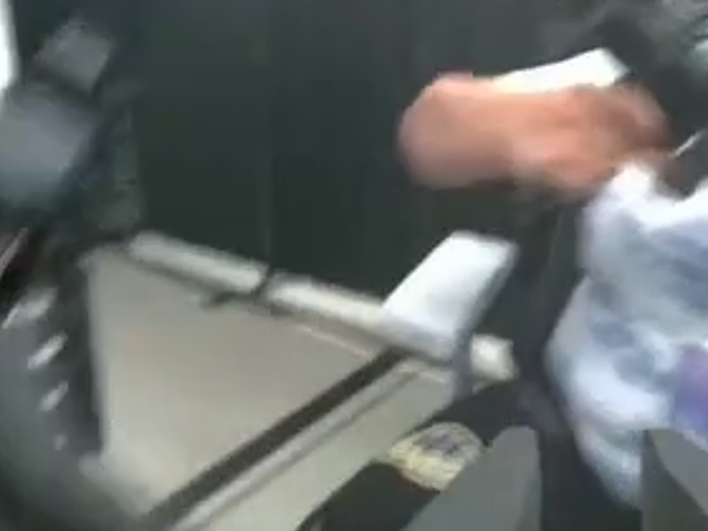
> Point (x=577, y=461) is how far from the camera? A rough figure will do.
80cm.
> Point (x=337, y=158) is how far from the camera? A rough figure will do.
225cm.
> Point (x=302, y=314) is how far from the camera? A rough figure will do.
246cm.
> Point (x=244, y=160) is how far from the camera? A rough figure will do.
247cm.
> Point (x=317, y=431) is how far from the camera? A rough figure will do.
190cm.
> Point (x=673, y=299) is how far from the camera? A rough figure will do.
73cm.
